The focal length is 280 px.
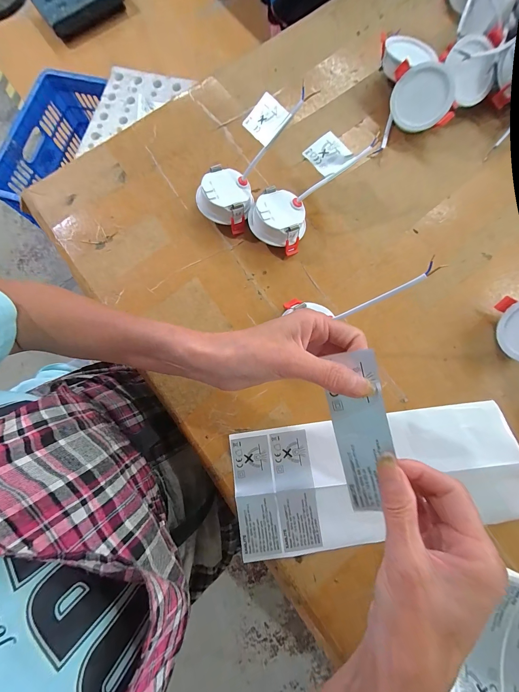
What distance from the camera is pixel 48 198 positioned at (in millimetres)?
379

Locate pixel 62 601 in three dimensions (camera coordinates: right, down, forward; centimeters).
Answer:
(-11.7, 15.2, 16.5)

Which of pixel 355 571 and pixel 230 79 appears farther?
pixel 230 79

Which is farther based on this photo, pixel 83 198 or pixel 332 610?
pixel 83 198

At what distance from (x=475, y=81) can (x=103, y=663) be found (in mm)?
661

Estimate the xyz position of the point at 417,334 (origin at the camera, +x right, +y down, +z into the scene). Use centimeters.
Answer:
(18.8, -1.4, 33.0)

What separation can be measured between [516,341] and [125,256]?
1.532 feet

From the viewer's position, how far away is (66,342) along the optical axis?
9.88 inches

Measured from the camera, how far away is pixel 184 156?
38.4 cm

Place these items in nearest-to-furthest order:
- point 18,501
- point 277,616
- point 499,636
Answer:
1. point 18,501
2. point 499,636
3. point 277,616

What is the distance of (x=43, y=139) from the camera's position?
1.004 meters

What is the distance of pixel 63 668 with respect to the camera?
0.146 metres

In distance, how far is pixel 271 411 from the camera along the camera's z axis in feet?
1.034

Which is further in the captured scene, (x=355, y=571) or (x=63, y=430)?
(x=355, y=571)

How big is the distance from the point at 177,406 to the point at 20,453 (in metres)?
0.152

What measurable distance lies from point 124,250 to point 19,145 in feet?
3.301

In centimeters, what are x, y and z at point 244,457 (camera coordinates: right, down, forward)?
(-1.6, 12.1, 30.3)

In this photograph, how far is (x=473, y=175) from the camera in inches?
14.53

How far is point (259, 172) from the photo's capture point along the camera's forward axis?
1.209 ft

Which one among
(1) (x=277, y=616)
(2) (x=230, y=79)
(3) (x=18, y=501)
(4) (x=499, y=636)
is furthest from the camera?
(1) (x=277, y=616)

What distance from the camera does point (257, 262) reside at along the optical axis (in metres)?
0.352

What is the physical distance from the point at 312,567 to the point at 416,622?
0.529 ft

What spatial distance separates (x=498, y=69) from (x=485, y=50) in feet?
0.114
